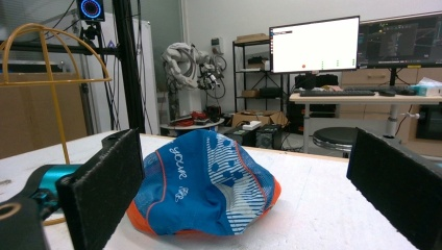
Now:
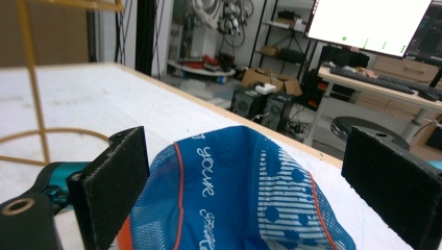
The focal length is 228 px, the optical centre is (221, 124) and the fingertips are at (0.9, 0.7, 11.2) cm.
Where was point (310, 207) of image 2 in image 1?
[234, 156]
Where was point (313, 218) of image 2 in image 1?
[236, 161]
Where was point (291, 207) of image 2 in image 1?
[224, 159]
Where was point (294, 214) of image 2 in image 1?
[225, 162]
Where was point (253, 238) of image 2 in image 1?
[209, 186]
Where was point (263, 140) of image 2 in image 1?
[207, 132]
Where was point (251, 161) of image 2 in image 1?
[202, 146]
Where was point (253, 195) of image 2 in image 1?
[205, 163]
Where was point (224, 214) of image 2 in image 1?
[194, 184]
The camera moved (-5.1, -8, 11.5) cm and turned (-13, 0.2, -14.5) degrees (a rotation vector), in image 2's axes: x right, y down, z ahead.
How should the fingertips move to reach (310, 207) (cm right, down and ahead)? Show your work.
In image 1: (234, 156)
Lens distortion: small
Without the rotation = (234, 156) rotated by (13, -0.2, 14.5) degrees = (231, 107)
Disparity in y = 107 - 207 = -100 px
Pixels from centre = 107 - 124 = -17 px
Depth = (focal length * move down - pixels from centre * move ahead) / disparity = (228 * (-8) - (-17) * 11.5) / (-100) = (-1824 - (-195.5)) / (-100) = -1628.5 / (-100) = 16.3 cm
Right of the camera = (x - centre x) * depth / focal length = (310 - 221) * 16.3 / 228 = 6.4 cm
Down from the camera = (y - centre y) * depth / focal length = (207 - 124) * 16.3 / 228 = 5.9 cm
From the fingertips = (right, down, depth) - fingertips = (6.4, 5.9, 16.3) - (0.9, 0.7, 11.2) = (5.5, 5.2, 5.1) cm
Would closing now pinch that exact spot? no
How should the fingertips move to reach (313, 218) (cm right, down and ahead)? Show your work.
In image 1: (236, 161)
Lens distortion: small
Without the rotation = (236, 161) rotated by (13, -0.2, 14.5) degrees = (232, 112)
Disparity in y = 112 - 218 = -106 px
Pixels from centre = 112 - 124 = -12 px
Depth = (focal length * move down - pixels from centre * move ahead) / disparity = (228 * (-8) - (-12) * 11.5) / (-106) = (-1824 - (-138)) / (-106) = -1686 / (-106) = 15.9 cm
Right of the camera: about 6.5 cm
Down from the camera: about 6.6 cm
From the fingertips = (right, down, depth) - fingertips = (6.5, 6.6, 15.9) - (0.9, 0.7, 11.2) = (5.6, 5.9, 4.7) cm
Would closing now pinch that exact spot? no
